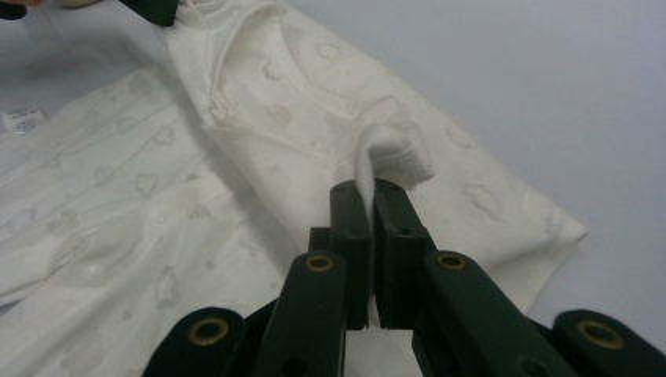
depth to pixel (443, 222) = 13.9 cm
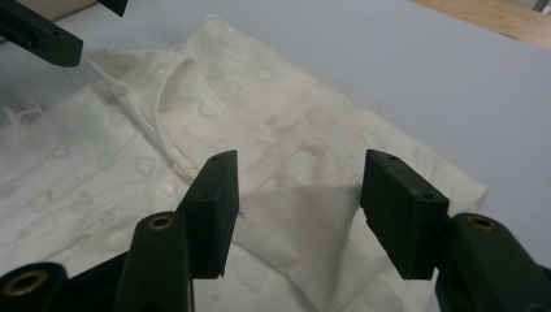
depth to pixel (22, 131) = 21.8 cm
